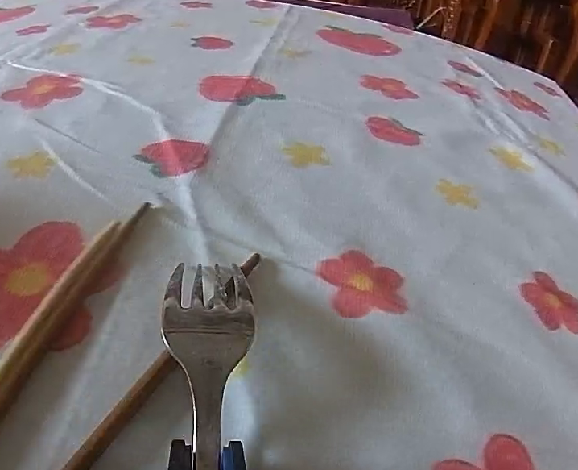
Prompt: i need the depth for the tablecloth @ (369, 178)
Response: 24.7 centimeters

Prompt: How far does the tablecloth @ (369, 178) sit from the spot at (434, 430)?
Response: 13.7 centimeters

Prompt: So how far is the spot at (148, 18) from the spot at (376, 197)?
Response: 32.5 centimeters

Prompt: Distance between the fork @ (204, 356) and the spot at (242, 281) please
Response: 2.7 centimeters

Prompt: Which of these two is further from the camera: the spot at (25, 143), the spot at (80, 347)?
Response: The spot at (25, 143)

